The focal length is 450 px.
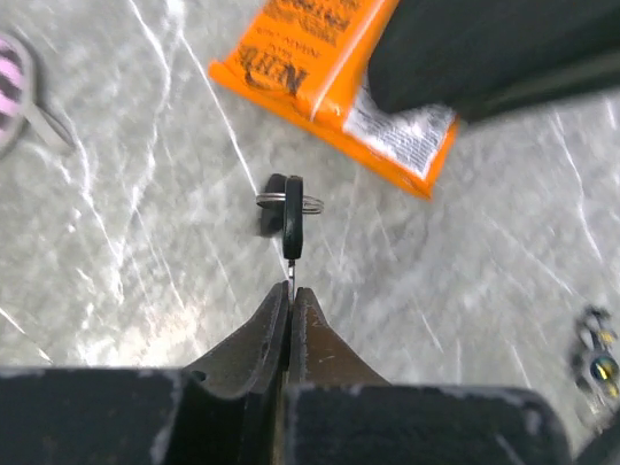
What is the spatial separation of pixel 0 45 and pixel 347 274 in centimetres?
27.6

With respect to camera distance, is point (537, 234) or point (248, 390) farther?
point (537, 234)

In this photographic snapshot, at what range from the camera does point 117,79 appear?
319mm

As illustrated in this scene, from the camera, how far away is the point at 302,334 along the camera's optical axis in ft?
0.329

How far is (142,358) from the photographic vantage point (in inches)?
11.73

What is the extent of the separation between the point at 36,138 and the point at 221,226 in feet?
0.462

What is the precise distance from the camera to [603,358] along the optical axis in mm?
301

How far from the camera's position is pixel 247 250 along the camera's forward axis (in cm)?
31.1

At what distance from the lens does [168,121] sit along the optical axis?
0.318 m

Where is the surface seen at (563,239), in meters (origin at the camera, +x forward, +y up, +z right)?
(0.329, -0.005, 0.187)

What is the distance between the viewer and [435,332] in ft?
1.030

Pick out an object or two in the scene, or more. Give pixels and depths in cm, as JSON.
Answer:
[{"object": "key", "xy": [293, 221], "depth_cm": 12.7}, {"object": "table", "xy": [155, 195], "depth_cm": 31.1}]

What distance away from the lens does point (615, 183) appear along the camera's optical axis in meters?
0.337

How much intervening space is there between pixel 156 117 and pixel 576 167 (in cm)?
31.1

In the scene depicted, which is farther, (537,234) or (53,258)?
(537,234)

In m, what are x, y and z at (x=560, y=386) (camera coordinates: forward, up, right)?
(0.316, -0.111, 0.180)

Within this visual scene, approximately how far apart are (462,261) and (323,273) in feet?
0.330

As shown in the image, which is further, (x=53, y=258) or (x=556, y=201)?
(x=556, y=201)
